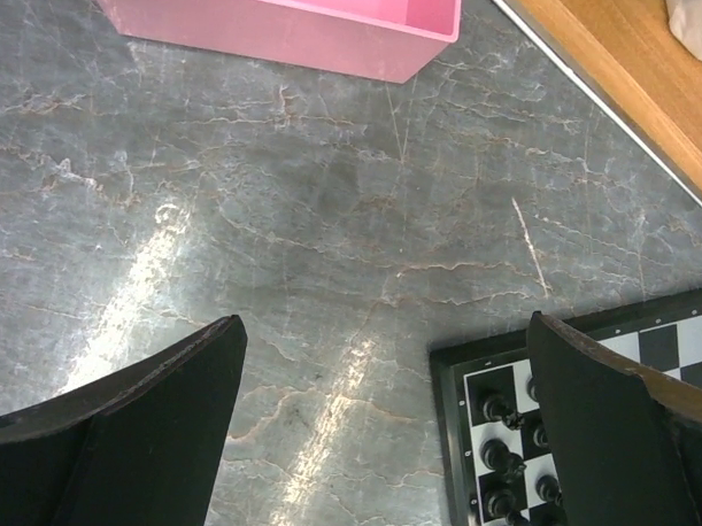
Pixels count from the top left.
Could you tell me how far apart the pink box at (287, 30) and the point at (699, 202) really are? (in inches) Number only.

12.0

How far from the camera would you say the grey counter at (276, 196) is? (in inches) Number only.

10.7

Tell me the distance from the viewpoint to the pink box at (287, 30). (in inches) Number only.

8.7

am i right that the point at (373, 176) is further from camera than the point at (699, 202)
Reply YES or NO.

NO

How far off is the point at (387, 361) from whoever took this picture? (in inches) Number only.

11.5

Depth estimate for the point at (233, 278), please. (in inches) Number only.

10.7

